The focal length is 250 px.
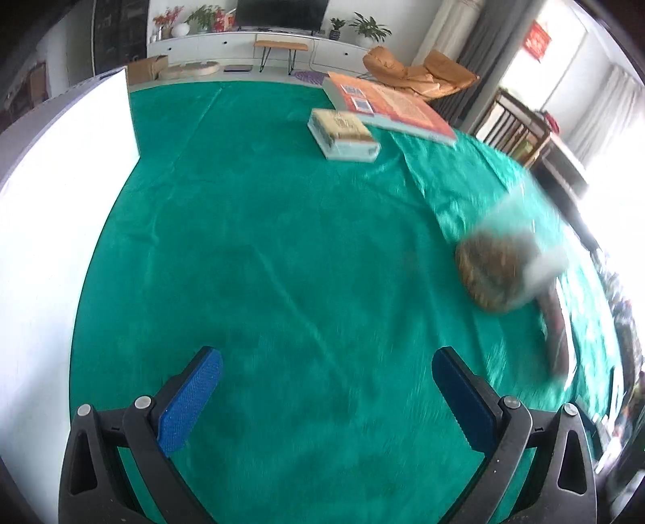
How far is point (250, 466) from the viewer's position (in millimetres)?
96

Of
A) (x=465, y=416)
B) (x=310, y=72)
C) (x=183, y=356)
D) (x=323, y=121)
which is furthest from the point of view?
(x=310, y=72)

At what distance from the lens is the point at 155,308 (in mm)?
122

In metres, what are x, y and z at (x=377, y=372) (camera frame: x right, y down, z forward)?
(0.031, 0.057, 0.140)

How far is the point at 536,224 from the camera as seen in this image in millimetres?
128

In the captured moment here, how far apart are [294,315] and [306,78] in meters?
2.372

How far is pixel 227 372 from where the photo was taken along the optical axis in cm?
11.8

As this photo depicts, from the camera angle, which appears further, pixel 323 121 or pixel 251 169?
pixel 323 121

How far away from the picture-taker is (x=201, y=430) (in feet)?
0.323

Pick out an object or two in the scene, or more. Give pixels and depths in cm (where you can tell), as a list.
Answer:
- jar [508, 262]: 16.1 cm
- white board [61, 210]

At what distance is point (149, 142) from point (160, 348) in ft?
0.723

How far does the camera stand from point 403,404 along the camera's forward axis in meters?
0.134

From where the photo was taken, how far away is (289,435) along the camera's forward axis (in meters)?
0.110

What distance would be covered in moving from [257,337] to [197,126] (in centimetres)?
24.2

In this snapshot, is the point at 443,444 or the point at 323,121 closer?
the point at 443,444

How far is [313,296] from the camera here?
0.153m

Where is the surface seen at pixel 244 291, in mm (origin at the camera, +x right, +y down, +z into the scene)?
(-49, 9, 142)

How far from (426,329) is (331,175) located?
0.510ft
